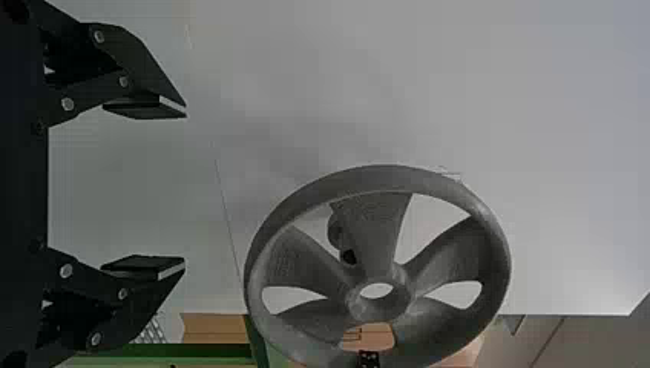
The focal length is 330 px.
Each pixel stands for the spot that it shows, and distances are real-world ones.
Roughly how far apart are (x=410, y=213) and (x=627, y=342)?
1343 mm

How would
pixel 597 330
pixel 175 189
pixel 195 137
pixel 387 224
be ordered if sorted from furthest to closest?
pixel 597 330 > pixel 175 189 > pixel 195 137 > pixel 387 224

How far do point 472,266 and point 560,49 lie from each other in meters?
0.28

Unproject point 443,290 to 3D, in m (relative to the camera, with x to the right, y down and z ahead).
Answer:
(0.232, 0.202, 0.639)

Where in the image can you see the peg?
(334, 230)

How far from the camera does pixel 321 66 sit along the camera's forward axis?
0.41m

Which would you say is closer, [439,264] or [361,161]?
[439,264]

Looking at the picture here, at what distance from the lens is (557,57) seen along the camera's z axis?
0.40 meters

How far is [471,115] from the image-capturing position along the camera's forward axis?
0.44 metres

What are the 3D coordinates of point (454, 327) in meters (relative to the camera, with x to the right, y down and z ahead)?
(0.164, 0.178, 0.414)

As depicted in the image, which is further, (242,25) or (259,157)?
(259,157)

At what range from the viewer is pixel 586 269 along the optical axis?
0.61m

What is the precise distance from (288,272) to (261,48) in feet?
0.87

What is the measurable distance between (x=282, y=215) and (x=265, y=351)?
1.987 ft

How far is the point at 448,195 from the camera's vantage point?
0.29 m

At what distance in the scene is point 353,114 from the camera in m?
0.44

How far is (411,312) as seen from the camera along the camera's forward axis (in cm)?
40.9

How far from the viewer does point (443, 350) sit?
415mm
